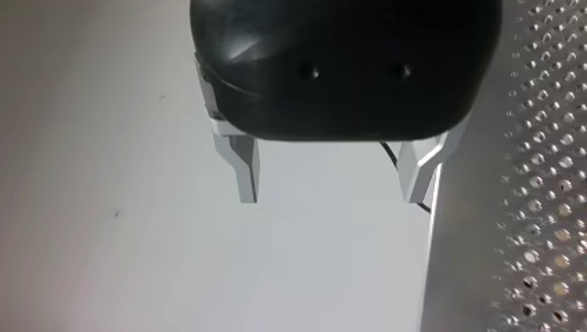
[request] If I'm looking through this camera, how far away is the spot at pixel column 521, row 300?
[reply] 309 millimeters
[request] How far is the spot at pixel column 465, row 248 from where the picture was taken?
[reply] 331 millimeters
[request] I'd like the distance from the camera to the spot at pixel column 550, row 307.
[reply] 302 millimeters
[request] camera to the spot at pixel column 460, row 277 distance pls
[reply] 325 millimeters
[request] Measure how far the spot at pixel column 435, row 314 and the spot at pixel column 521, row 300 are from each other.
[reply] 62 millimeters
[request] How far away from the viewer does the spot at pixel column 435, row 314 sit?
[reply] 320 millimeters
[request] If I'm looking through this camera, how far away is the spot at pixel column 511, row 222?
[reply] 330 millimeters
